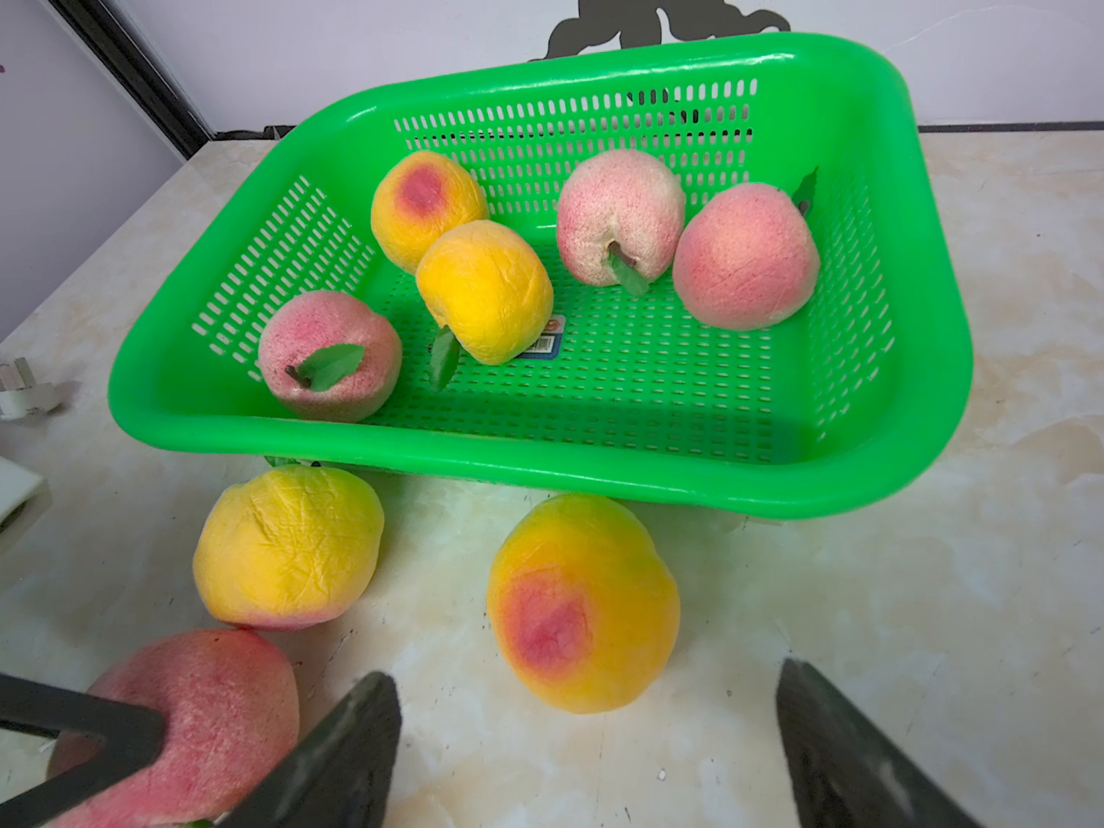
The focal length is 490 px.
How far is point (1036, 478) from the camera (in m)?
0.223
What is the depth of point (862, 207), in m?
0.223
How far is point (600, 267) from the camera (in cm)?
30.3
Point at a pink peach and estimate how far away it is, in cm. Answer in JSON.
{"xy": [749, 254], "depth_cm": 24.3}
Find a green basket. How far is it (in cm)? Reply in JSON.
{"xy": [792, 420], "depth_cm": 26.1}
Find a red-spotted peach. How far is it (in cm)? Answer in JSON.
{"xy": [580, 591], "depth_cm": 17.2}
